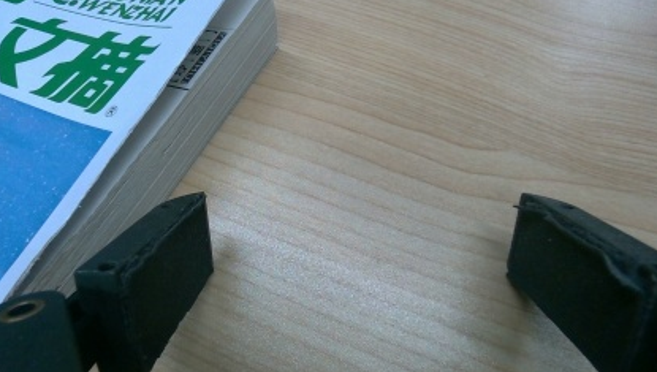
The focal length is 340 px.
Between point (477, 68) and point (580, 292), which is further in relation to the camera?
point (477, 68)

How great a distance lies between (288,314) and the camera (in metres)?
0.094

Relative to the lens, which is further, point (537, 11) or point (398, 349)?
point (537, 11)

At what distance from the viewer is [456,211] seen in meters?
0.108

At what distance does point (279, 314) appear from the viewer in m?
0.094

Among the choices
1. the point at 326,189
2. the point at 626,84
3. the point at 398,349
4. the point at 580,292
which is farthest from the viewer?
the point at 626,84

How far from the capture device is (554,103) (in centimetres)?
12.8

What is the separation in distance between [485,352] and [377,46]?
0.117 metres

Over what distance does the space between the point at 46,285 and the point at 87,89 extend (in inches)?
2.23

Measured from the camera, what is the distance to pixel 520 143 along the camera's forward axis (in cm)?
12.0

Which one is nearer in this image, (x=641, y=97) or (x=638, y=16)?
(x=641, y=97)

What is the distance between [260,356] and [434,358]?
45mm

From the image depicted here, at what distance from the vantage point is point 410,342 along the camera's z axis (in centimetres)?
9.1

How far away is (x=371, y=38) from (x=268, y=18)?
4.4 centimetres

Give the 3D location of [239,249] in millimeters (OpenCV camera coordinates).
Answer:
(-27, 19, 103)

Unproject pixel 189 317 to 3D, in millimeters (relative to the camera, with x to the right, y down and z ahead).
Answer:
(-38, 36, 94)

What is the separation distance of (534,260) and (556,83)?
0.294ft

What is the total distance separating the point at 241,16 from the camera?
0.114 m

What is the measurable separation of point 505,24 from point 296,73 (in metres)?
0.095

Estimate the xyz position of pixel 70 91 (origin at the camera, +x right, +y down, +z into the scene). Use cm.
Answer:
(-7.7, -2.8, 10.2)

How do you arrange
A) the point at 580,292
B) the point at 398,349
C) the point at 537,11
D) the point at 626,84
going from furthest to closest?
the point at 537,11, the point at 626,84, the point at 398,349, the point at 580,292

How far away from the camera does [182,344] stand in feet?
0.297

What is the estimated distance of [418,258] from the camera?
0.101 metres
